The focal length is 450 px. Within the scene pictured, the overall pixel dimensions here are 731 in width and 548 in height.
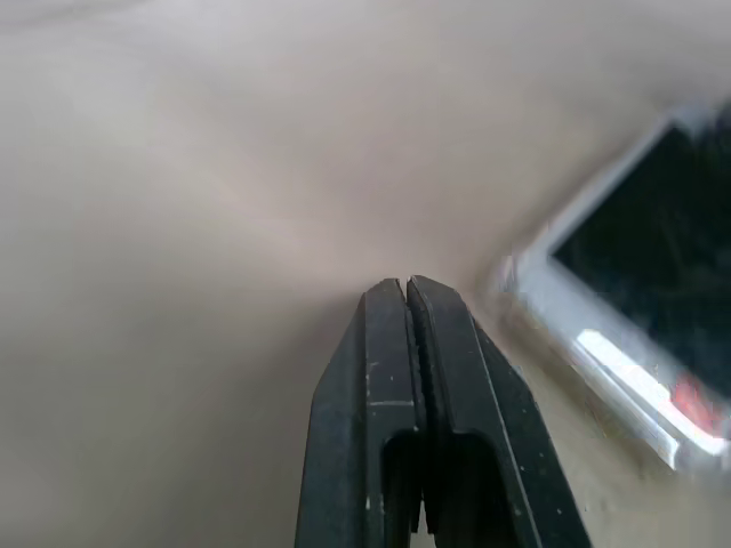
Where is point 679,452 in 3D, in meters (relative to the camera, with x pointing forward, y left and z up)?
(0.087, -0.061, -0.035)

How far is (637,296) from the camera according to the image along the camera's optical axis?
102 mm

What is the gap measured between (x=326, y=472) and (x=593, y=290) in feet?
0.25

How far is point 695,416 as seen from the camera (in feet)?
0.29

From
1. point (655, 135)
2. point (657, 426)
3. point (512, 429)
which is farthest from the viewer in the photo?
point (655, 135)

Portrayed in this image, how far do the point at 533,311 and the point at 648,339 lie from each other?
2.5 centimetres

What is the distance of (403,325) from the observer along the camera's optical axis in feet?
0.24

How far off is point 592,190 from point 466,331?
0.238 feet

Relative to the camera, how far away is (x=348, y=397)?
6.3 centimetres

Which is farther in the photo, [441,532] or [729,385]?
[729,385]

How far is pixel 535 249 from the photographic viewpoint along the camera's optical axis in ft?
0.35

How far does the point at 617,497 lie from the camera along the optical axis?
0.287 feet

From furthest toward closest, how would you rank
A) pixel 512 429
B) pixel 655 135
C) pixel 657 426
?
pixel 655 135, pixel 657 426, pixel 512 429

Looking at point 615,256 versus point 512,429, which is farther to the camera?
point 615,256

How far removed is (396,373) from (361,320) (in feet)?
0.05

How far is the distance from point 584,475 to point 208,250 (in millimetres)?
95

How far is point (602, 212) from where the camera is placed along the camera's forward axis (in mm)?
116

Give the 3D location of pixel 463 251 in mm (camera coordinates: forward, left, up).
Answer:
(116, -25, 6)

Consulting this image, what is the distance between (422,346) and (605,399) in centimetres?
4.9

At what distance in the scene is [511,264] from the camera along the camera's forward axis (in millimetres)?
109

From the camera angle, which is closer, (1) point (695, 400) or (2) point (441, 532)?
(2) point (441, 532)

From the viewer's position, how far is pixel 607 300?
10.1 cm

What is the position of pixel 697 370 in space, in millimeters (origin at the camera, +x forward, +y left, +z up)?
(93, -70, -20)
